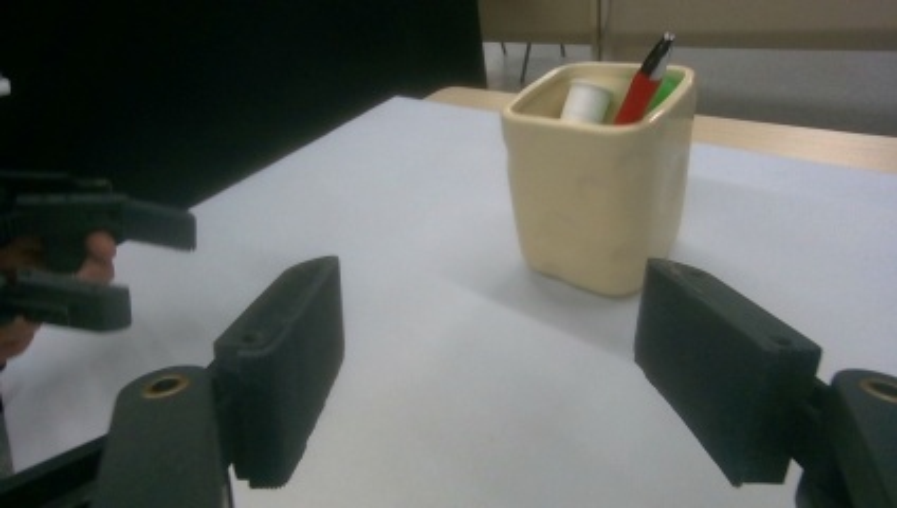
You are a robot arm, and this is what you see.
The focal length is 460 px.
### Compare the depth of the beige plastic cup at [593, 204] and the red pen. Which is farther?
The beige plastic cup

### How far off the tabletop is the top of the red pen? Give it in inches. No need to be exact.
Approximately 6 in

